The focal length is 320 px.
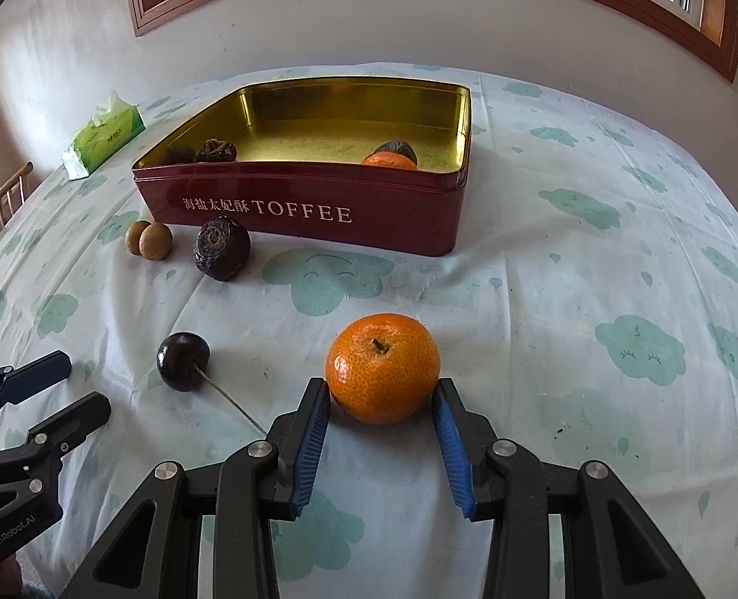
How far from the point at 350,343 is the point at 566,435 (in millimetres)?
99

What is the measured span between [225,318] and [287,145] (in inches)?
7.47

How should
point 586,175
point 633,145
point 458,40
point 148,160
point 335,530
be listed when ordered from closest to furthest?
point 335,530 → point 148,160 → point 586,175 → point 633,145 → point 458,40

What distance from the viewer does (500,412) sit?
119 millimetres

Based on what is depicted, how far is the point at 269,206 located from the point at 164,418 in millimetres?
127

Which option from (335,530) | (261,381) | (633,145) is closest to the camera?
(335,530)

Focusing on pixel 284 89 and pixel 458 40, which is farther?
pixel 458 40

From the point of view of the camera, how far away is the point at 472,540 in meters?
0.089

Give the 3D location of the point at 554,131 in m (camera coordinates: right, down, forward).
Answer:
(0.212, -0.196, 0.290)

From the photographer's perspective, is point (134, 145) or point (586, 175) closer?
point (586, 175)

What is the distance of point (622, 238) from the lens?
181 mm

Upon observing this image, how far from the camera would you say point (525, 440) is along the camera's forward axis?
11.1cm

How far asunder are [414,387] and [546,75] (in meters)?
0.688

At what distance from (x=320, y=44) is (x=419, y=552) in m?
0.799

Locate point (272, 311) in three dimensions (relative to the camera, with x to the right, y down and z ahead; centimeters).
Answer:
(-4.8, 0.6, 15.6)

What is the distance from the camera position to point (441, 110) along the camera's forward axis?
0.256 meters

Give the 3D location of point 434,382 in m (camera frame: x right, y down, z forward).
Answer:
(0.023, 0.029, 0.109)

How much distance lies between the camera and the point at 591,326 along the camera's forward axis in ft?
0.460

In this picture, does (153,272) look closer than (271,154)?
Yes

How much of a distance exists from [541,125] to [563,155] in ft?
0.244

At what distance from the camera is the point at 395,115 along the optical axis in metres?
0.275

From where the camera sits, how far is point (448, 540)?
9.0cm

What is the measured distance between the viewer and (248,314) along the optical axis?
0.156 m
